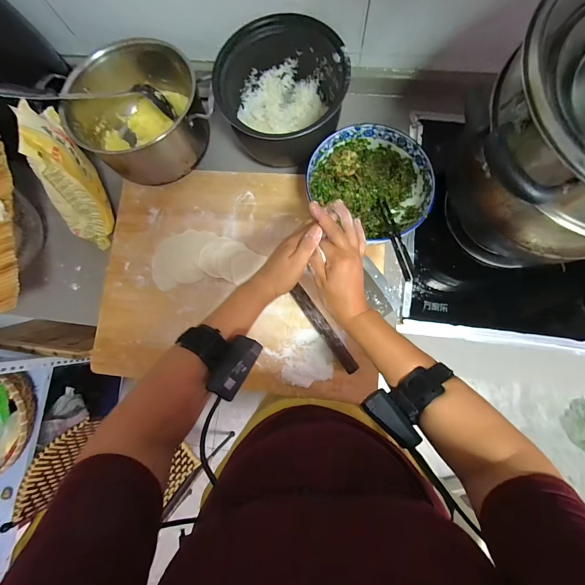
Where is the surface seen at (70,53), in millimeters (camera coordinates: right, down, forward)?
(-487, -522, 611)

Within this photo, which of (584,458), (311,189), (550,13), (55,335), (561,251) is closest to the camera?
(550,13)

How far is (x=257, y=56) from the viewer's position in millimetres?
554

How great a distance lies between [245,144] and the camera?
558 mm

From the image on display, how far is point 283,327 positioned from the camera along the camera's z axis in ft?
1.810

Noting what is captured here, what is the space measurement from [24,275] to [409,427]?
2.569ft

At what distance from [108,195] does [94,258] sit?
6.74 inches

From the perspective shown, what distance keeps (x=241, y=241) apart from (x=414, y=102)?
47.9cm

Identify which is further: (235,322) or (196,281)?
(196,281)

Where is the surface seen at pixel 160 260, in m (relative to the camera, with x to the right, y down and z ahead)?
(-0.275, -0.067, 0.582)

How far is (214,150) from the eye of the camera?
628 millimetres

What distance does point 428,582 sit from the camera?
28.4 cm

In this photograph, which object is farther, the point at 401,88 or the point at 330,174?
the point at 401,88

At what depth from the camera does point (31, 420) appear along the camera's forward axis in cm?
86.4

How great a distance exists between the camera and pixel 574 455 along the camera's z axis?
3.914ft

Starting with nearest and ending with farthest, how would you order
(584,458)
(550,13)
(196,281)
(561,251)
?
(550,13) → (561,251) → (196,281) → (584,458)

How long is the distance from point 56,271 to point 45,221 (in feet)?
0.371

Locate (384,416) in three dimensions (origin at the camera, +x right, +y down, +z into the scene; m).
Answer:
(0.109, 0.147, 0.331)

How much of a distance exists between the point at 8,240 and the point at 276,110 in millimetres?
572

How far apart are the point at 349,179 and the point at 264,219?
0.186 metres

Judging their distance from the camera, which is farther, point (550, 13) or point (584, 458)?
point (584, 458)

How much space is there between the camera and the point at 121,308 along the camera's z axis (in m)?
0.567

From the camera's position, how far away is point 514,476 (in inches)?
10.19
